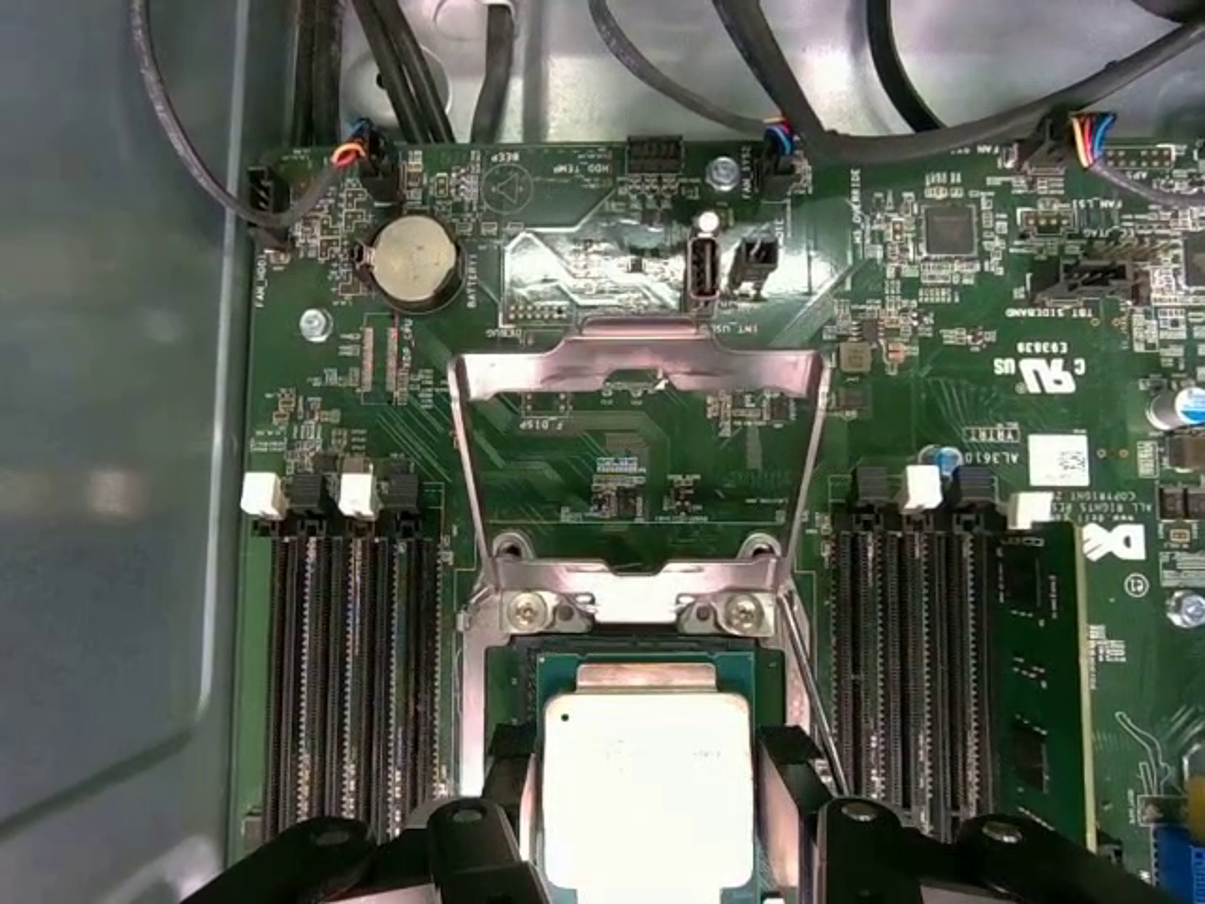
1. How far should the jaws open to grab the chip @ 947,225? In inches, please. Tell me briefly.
Looks like 0.4 in.
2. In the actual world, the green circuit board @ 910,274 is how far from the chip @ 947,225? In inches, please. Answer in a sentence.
It comes to 0.6 in.
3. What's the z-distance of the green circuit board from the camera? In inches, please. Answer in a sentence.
That's 6.7 in.
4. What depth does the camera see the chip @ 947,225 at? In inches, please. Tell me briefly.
Roughly 6.7 in.
